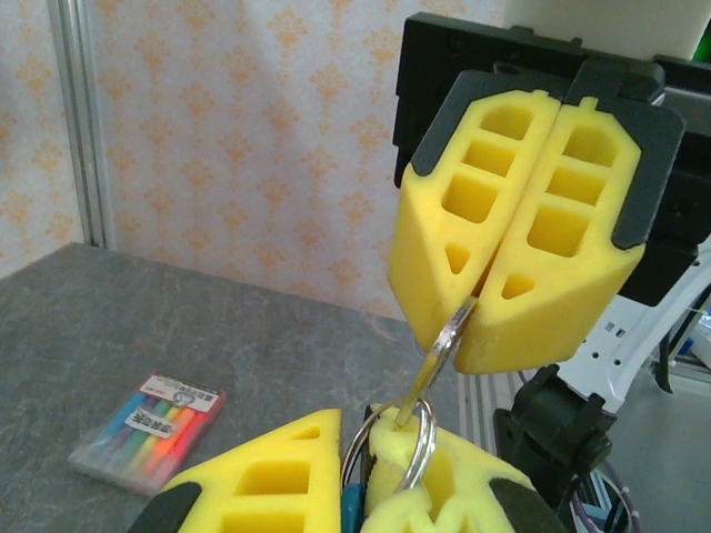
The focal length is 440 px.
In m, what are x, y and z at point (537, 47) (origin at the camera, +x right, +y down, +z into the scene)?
(0.050, -0.059, 0.116)

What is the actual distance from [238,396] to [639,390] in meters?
0.60

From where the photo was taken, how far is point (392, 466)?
71mm

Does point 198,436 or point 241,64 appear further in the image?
point 241,64

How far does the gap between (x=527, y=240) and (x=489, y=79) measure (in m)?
0.05

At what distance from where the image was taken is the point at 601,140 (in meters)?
0.10

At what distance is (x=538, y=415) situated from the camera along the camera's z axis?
421 millimetres

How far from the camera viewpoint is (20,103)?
2.091 feet

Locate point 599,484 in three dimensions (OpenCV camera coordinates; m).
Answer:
(0.283, 0.246, 0.491)

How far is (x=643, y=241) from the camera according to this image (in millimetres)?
83

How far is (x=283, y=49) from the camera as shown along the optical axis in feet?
2.11

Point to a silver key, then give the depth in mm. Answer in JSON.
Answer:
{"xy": [449, 341], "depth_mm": 77}

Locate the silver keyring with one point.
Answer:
(420,450)

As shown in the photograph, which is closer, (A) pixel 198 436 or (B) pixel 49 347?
(A) pixel 198 436

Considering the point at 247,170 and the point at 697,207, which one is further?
the point at 247,170

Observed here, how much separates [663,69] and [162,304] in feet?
2.23

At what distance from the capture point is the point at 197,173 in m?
0.76

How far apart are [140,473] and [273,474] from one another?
0.42 metres

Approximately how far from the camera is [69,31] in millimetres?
663
